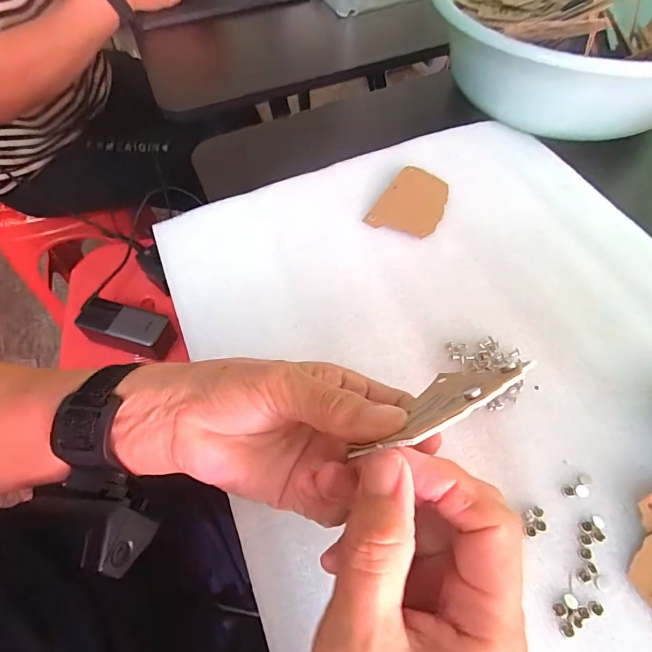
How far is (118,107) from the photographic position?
79.9 centimetres

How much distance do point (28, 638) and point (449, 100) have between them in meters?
0.61

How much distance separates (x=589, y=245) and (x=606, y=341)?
0.09 m

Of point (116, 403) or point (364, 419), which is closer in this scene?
point (364, 419)

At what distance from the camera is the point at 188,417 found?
207 mm

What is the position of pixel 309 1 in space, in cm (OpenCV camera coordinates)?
(-2.4, -48.2, 62.5)

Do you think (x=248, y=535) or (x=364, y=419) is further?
(x=248, y=535)

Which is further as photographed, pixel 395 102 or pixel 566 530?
pixel 395 102

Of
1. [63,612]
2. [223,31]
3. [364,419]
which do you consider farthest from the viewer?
[223,31]

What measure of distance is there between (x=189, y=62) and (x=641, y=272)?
66.7 centimetres

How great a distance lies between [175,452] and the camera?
20.9 cm

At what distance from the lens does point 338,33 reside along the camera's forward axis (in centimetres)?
61.0

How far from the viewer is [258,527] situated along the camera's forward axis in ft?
0.80

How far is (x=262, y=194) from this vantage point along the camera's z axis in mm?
376

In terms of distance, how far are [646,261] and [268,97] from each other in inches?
16.95

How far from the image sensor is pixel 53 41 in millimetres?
571

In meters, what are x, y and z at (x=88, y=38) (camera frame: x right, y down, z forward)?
(-0.331, -0.401, 0.586)

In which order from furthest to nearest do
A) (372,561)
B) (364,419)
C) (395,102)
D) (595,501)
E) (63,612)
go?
(395,102) > (63,612) > (595,501) > (364,419) > (372,561)

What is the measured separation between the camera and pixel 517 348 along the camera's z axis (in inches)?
11.47

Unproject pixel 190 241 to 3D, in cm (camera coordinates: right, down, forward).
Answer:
(-11.5, -7.2, 35.8)

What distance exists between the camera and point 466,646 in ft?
0.42

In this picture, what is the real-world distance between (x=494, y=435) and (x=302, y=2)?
667 mm

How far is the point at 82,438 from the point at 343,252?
221 millimetres
